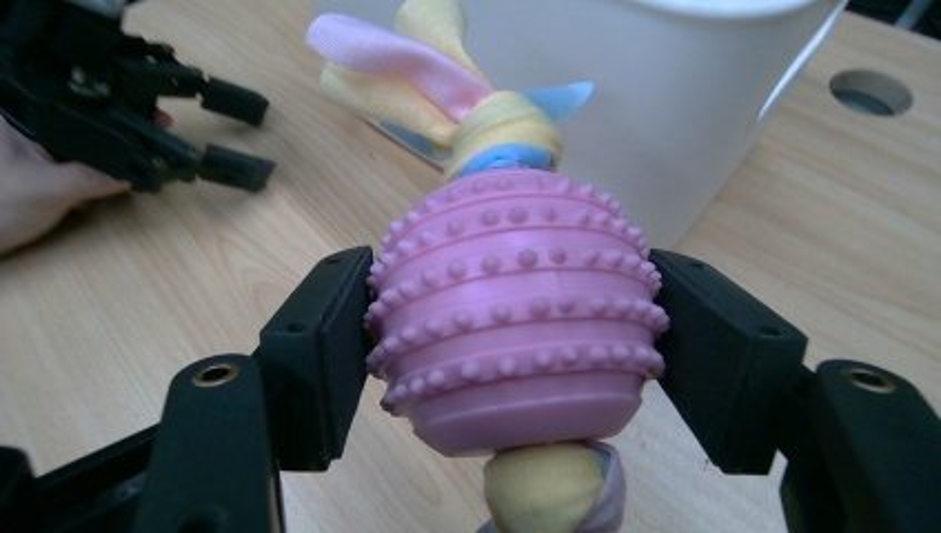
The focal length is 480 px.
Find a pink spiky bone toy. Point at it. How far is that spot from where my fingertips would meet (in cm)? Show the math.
Where the fingertips would meet: pixel (507, 294), depth: about 11.2 cm
Pink spiky bone toy: pixel (518, 323), depth: about 7.2 cm
Ahead = object depth - fingertip depth = 7.2 - 11.2 = -4.0 cm
Right of the fingertips: about -0.2 cm
Down from the fingertips: about 0.2 cm
Straight-line distance = sqrt(ahead^2 + right^2 + down^2) = sqrt((-4.0)^2 + (-0.2)^2 + 0.2^2) = 4.0 cm
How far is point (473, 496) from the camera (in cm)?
20.6
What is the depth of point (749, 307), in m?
0.077
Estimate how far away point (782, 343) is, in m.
0.068
